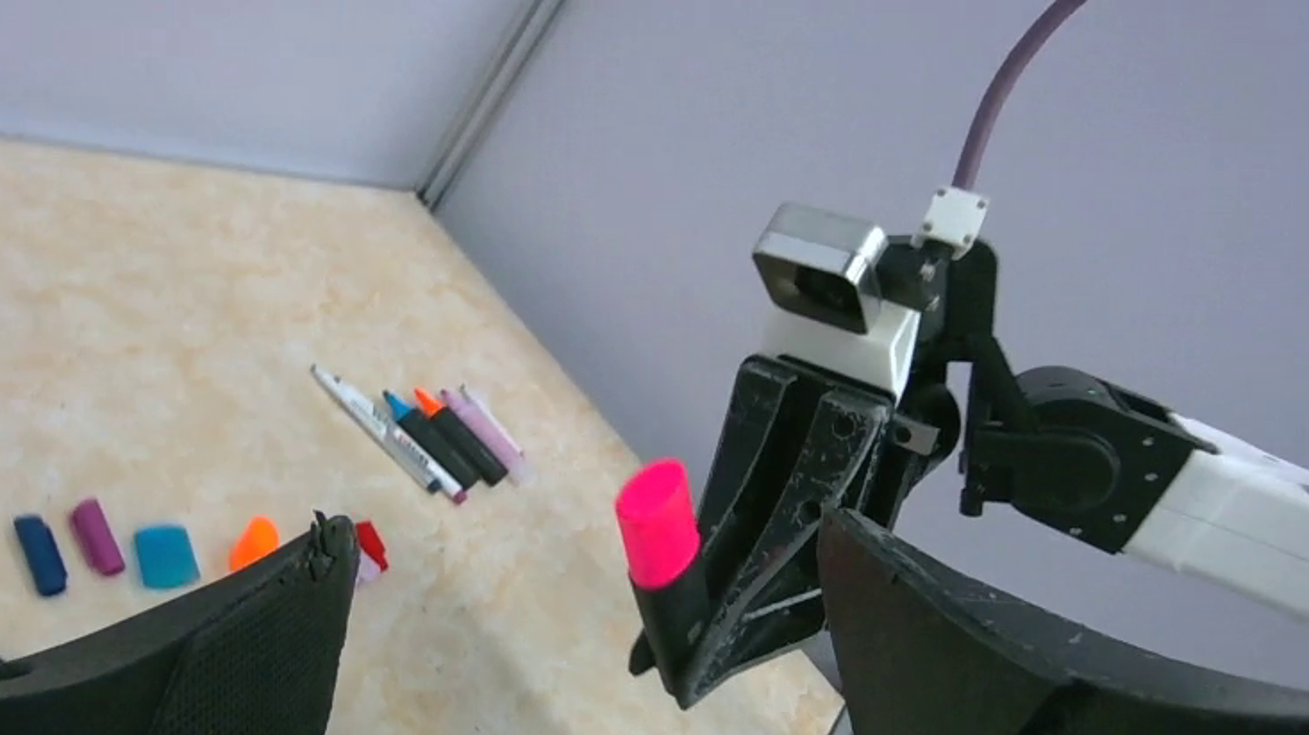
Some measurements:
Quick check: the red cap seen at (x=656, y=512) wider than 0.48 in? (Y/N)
Y
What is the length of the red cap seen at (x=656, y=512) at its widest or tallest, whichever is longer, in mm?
36
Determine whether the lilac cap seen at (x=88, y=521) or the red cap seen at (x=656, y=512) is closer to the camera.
red cap
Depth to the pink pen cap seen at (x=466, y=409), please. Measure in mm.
638
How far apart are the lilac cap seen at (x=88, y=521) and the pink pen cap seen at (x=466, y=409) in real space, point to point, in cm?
30.2
